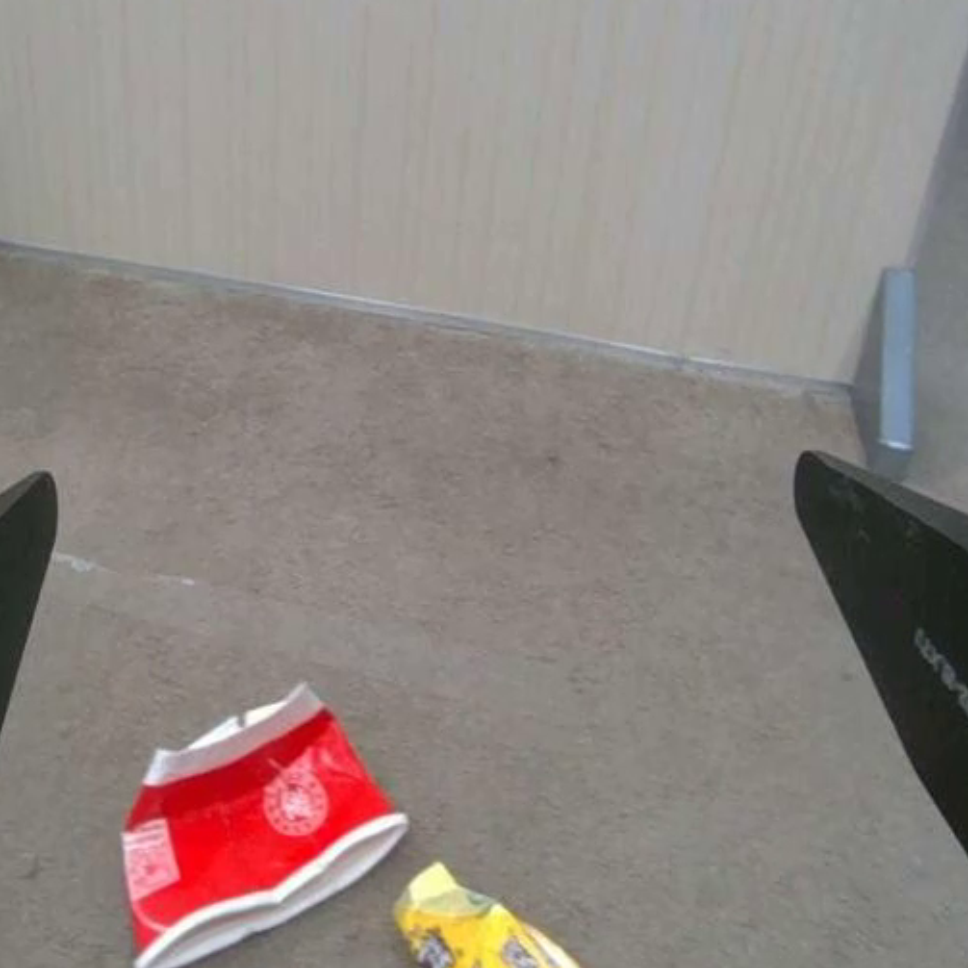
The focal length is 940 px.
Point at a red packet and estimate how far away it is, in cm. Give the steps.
Pixel: (256, 824)
Edge pixels: (125, 882), (365, 770)
Apparent span = √((365 − 125)² + (882 − 770)²) = 265 px
Actual span ≈ 15.6 cm
Depth = focal length × actual span / apparent span = 940 × 15.6 / 265 = 55.3 cm
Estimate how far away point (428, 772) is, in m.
0.632
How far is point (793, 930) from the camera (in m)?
0.568
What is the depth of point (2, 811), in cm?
58.9
